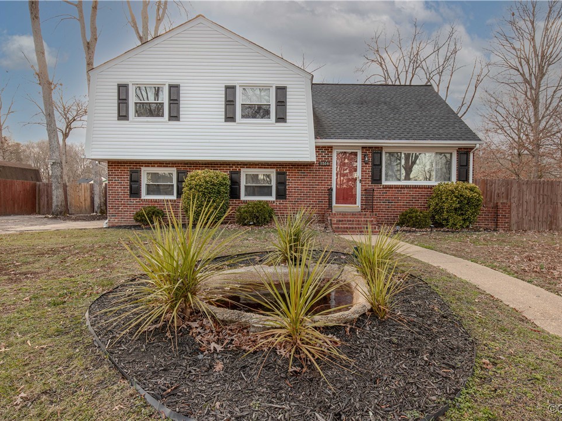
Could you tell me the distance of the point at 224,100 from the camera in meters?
11.3

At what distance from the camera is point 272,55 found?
11.3 m

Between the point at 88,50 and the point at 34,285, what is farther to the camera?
the point at 88,50

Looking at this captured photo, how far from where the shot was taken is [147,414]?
7.16ft

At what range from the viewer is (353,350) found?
106 inches

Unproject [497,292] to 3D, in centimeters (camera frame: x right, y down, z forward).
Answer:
(307, 116, 457)

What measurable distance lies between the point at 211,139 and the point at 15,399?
968 centimetres

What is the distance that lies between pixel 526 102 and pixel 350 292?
65.8ft

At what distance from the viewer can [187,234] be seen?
3.19 metres

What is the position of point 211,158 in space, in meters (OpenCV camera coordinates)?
(-2.33, -1.76, 11.27)

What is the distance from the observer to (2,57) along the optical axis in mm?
23055

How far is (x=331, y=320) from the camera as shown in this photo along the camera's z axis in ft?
9.56

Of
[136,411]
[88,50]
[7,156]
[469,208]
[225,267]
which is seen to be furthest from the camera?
[7,156]

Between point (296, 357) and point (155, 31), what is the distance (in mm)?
19269

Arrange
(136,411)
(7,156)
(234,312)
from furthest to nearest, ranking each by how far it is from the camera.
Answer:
(7,156)
(234,312)
(136,411)

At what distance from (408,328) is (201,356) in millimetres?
1857

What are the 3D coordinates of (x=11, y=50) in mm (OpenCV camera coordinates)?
(-16341, -9703, 20756)

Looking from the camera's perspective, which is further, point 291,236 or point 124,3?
point 124,3

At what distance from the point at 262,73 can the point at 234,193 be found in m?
4.20

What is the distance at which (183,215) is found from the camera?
459 inches

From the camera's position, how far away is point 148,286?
3.84m

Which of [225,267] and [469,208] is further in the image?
[469,208]

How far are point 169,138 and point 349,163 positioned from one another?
6.22m
